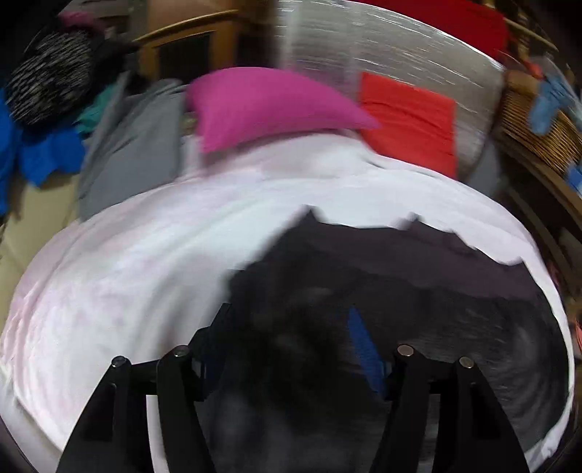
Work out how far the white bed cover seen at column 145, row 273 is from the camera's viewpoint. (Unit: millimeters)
Close to 250 millimeters.
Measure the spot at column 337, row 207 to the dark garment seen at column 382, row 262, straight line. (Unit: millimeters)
Roughly 168 millimeters in a straight line.
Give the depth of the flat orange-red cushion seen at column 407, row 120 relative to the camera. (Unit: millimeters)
608 millimeters or so.
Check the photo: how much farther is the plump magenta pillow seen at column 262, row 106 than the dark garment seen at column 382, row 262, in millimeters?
That's about 79 millimeters.
